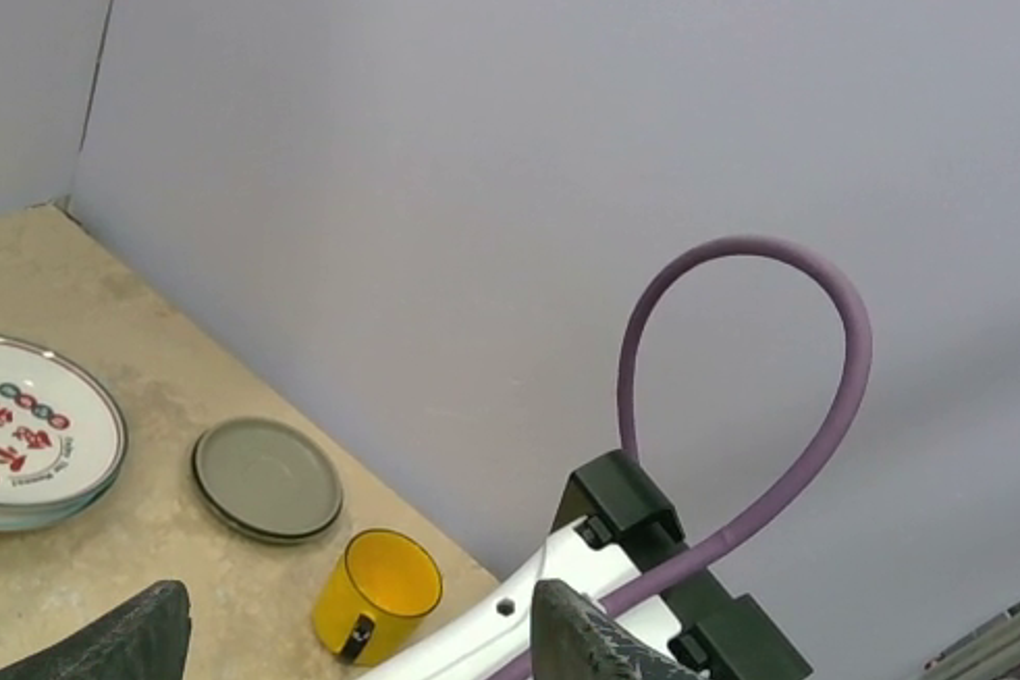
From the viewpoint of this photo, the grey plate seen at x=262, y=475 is 77.6 cm away.
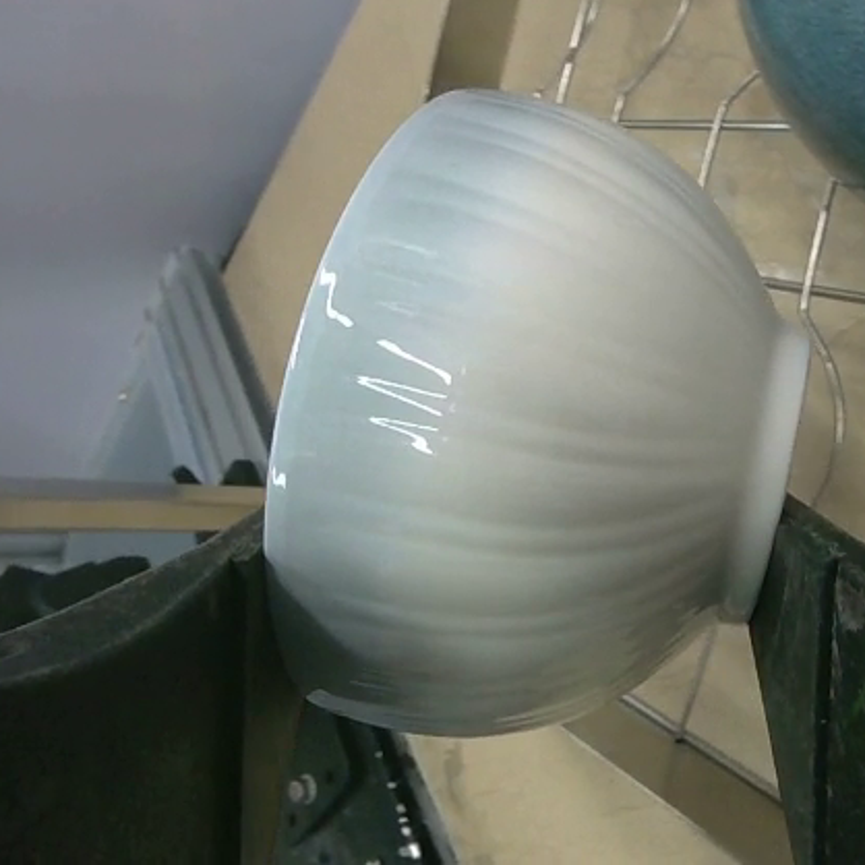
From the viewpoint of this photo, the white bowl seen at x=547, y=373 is 10.0 cm away.
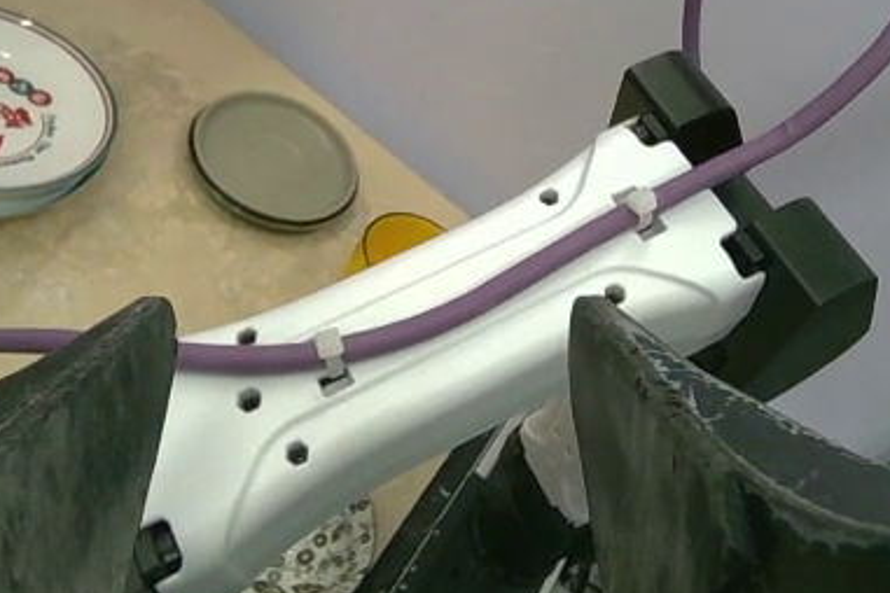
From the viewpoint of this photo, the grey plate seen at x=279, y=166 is 77.7 cm away.
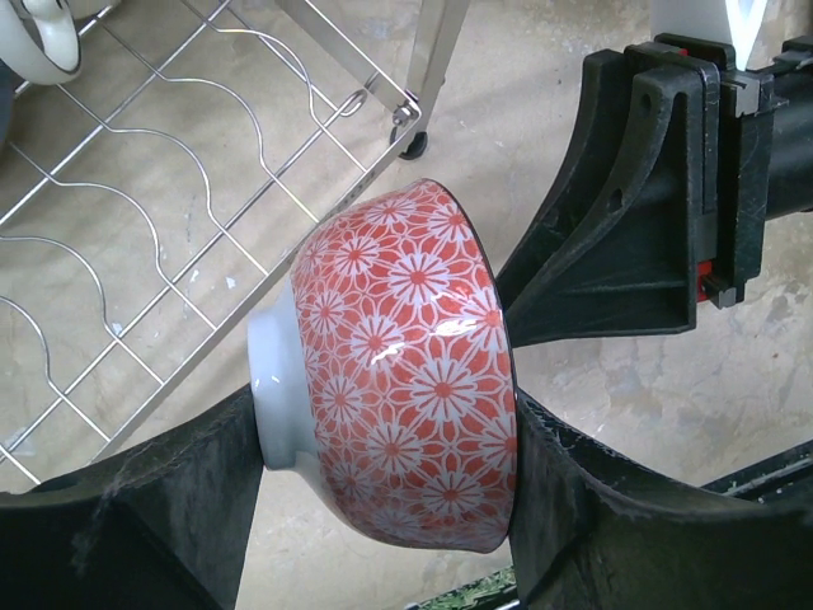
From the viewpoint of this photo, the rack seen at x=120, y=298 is 29.2 cm away.
